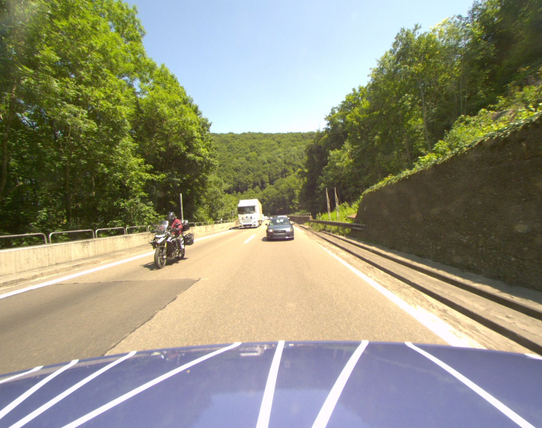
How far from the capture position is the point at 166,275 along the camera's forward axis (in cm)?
747

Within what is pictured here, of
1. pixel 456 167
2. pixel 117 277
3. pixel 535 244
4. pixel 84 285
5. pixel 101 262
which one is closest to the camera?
pixel 535 244

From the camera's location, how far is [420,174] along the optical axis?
7.73m

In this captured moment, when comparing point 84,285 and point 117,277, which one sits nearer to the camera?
point 84,285

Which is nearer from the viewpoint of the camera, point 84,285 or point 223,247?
point 84,285

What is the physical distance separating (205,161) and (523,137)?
2638 centimetres

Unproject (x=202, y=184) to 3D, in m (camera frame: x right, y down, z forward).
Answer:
(-10.56, -4.52, 39.43)

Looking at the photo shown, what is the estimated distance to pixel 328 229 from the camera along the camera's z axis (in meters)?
18.3

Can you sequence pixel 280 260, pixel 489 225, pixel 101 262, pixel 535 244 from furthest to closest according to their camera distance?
pixel 101 262 > pixel 280 260 > pixel 489 225 > pixel 535 244

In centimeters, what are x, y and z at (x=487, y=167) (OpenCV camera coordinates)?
(468, -101, 514)

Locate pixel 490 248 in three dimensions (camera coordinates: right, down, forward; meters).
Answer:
(4.16, 0.66, 4.47)

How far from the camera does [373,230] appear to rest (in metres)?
10.3

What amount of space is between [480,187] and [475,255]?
149cm

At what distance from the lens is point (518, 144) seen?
4.51m

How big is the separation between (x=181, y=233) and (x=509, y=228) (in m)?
8.59

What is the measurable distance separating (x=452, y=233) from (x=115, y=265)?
11137mm

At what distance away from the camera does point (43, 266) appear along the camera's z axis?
8288 millimetres

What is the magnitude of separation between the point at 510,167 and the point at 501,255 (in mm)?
1735

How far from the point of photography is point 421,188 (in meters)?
7.45

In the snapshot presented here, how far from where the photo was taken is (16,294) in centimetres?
631

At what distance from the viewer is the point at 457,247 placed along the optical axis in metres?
5.36

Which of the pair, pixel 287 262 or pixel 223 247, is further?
pixel 223 247

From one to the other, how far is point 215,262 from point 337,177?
2414 inches
